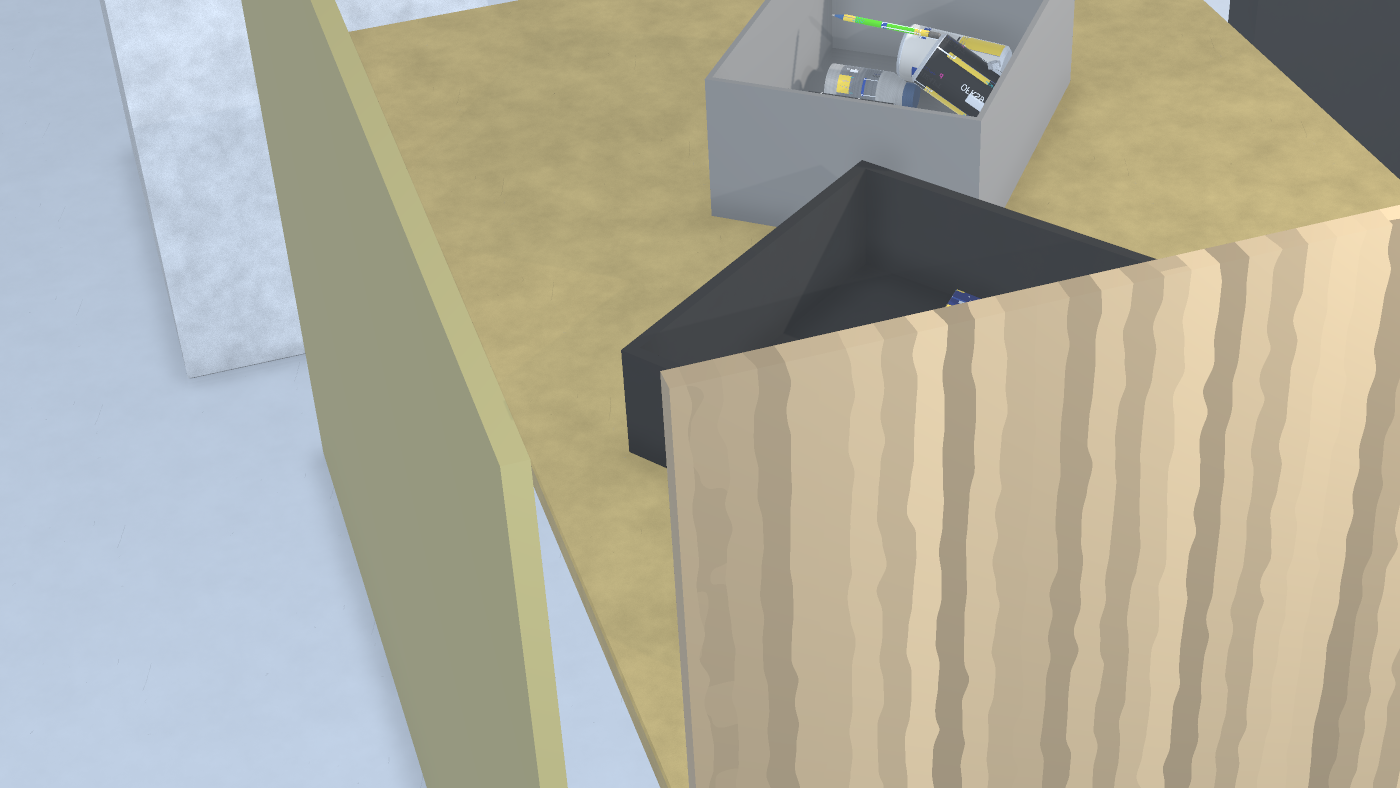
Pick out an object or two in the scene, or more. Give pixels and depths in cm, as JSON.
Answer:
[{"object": "pen", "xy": [889, 25], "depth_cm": 265.7}]

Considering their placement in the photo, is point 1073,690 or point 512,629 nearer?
point 512,629

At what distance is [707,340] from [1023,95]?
0.516 metres

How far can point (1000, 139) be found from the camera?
8.057 ft

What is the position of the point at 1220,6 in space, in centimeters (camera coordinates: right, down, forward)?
(94.9, -70.6, 424.8)

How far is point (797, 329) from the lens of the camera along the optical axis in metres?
2.368

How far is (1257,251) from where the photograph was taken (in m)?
1.575

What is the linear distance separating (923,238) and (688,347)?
313 mm

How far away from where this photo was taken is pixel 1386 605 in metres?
1.824

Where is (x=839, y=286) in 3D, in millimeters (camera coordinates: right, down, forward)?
(145, -112, 2426)

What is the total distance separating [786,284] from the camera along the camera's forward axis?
2.336 m

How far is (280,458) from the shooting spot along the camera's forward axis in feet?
10.831

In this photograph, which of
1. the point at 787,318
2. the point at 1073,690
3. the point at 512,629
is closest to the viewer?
the point at 512,629

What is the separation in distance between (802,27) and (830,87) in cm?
8.1

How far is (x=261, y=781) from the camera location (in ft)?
9.177

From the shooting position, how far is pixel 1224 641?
178.8 centimetres

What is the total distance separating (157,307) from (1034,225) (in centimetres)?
177.5

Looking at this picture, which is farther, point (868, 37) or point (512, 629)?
point (868, 37)
